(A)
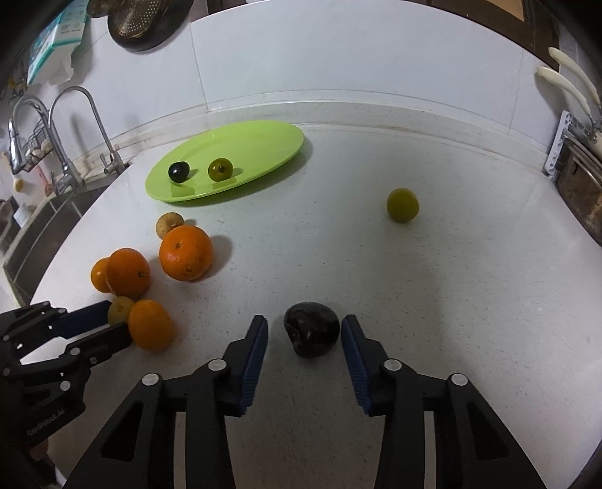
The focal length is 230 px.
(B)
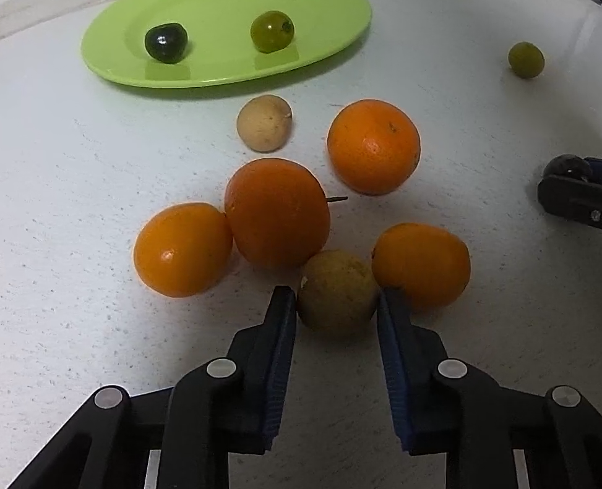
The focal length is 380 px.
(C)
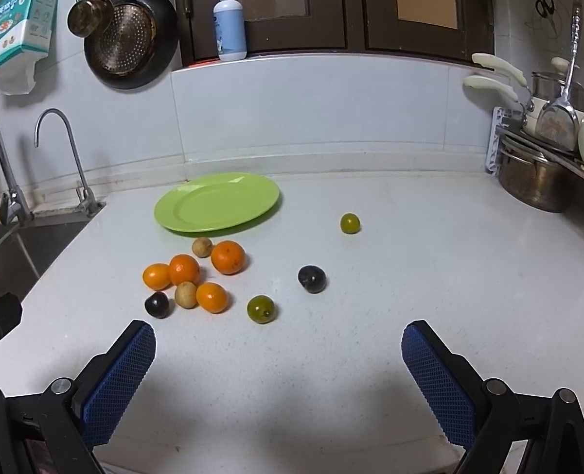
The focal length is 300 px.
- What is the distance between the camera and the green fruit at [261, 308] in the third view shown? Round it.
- It's 28 cm away.
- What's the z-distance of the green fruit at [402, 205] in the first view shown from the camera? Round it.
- About 17 cm from the camera.
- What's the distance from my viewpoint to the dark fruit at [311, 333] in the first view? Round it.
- Close to 11 cm.
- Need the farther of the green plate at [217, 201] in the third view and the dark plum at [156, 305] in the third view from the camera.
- The green plate sits farther back.
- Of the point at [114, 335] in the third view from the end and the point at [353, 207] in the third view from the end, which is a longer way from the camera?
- I think the point at [353, 207] in the third view from the end.
